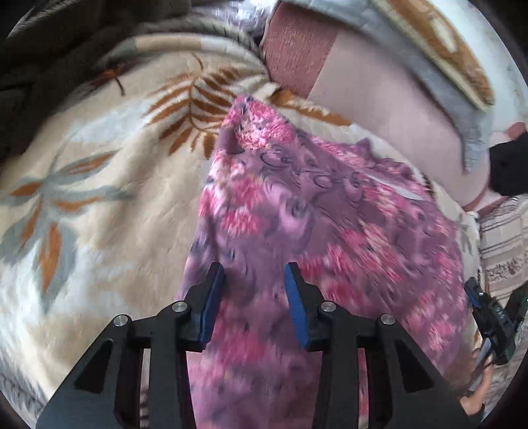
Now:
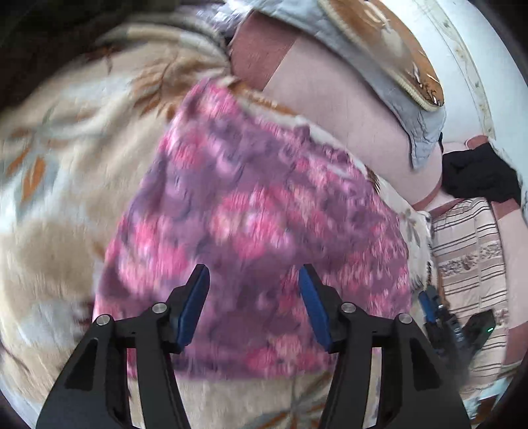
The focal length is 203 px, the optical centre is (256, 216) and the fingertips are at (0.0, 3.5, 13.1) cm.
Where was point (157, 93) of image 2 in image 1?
[186, 119]
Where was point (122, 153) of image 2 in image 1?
[154, 212]
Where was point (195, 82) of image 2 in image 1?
[231, 97]
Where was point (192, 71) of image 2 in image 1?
[225, 82]
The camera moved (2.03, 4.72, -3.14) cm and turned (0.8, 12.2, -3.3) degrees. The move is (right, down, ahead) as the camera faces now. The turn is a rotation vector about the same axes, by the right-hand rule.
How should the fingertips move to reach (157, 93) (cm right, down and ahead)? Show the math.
In image 1: (186, 119)
Lens distortion: too large to triangulate
Depth ≈ 17.5 cm
Right of the camera ≈ -11.0 cm
Down from the camera ≈ -13.6 cm
From the fingertips = (right, down, depth) − fingertips = (-11.0, -13.6, 17.5) − (0.0, 3.5, 13.1) = (-11.0, -17.1, 4.4) cm
Is that point where the fingertips would close? no
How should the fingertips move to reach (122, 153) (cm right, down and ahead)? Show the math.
In image 1: (154, 212)
Lens distortion: too large to triangulate
Depth ≈ 13.8 cm
Right of the camera ≈ -11.2 cm
Down from the camera ≈ -5.3 cm
From the fingertips = (right, down, depth) − fingertips = (-11.2, -5.3, 13.8) − (0.0, 3.5, 13.1) = (-11.2, -8.8, 0.7) cm
Is that point where the fingertips would close? no
